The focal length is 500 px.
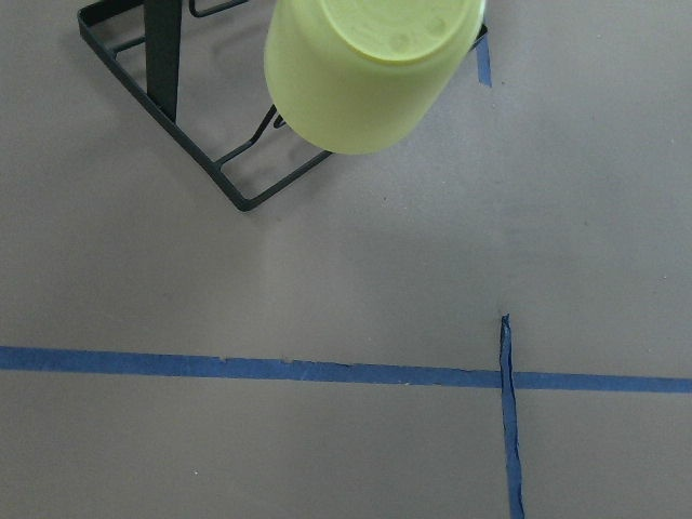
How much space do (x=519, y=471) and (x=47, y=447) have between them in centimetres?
24.0

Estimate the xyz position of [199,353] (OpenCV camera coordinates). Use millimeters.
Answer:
(-71, 44, 243)

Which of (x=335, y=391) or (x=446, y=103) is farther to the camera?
(x=446, y=103)

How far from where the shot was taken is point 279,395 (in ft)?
0.823

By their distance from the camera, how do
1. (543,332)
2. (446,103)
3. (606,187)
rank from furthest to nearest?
1. (606,187)
2. (446,103)
3. (543,332)

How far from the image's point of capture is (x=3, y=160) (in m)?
0.235

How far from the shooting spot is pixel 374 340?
0.276 metres

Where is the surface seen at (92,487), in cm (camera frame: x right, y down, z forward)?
(-10.8, 9.6, 21.4)

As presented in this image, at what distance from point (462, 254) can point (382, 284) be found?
2.35 inches

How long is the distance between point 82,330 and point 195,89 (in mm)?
140

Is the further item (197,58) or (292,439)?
(197,58)

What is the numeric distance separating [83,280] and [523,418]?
249 mm

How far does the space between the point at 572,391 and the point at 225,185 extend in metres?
0.242

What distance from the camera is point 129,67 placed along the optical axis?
266 millimetres

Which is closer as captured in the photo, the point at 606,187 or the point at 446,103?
the point at 446,103

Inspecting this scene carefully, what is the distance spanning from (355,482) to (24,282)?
18.2cm

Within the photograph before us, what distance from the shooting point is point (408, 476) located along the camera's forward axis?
0.262 metres

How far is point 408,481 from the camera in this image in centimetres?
26.2

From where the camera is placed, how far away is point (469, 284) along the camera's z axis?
1.008 feet

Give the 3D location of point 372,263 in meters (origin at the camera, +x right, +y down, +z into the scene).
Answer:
(0.015, 0.000, 0.288)

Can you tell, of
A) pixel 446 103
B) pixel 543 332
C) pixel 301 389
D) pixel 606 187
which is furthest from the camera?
pixel 606 187

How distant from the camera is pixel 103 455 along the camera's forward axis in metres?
0.218

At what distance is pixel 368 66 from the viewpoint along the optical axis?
140 mm
